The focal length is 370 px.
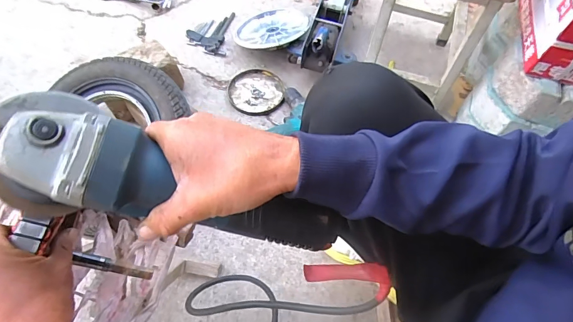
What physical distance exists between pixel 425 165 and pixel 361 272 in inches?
4.70

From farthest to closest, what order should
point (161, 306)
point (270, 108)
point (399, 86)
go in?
point (270, 108) > point (161, 306) > point (399, 86)

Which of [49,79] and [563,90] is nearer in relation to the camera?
[563,90]

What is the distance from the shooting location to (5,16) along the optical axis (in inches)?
42.72

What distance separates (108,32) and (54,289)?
93.5 centimetres

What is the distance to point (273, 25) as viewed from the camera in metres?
1.048

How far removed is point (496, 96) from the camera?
0.784m

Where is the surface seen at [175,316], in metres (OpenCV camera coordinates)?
(-0.207, 0.290, 0.696)

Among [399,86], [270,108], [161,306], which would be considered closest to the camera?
[399,86]

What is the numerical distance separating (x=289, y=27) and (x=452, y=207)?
0.841 meters

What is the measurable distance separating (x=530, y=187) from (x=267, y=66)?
80.6cm

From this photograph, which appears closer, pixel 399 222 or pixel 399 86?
pixel 399 222

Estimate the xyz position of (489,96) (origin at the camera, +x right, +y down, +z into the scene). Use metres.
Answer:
(0.431, -0.137, 0.791)

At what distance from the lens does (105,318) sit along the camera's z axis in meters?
0.432

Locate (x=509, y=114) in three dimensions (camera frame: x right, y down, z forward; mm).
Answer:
(462, -97, 772)

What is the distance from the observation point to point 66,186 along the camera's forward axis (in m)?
0.253

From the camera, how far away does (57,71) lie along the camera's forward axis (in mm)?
985

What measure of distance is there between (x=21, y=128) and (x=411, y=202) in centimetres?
28.9

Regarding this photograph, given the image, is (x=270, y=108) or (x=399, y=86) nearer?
(x=399, y=86)

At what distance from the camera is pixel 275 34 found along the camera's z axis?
1007mm

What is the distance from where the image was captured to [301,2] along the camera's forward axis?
1.147 meters

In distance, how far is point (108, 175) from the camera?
0.259m

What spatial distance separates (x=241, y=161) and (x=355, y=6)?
102.4 centimetres
